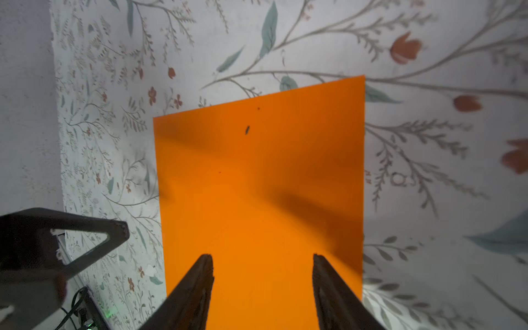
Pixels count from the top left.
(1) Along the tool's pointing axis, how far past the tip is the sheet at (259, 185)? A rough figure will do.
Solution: It's 5 centimeters.
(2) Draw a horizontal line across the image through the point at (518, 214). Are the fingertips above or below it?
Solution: In the image, the fingertips are below the point at (518, 214).
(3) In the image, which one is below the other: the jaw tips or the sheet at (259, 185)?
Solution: The jaw tips appear below the sheet at (259, 185) in the image.
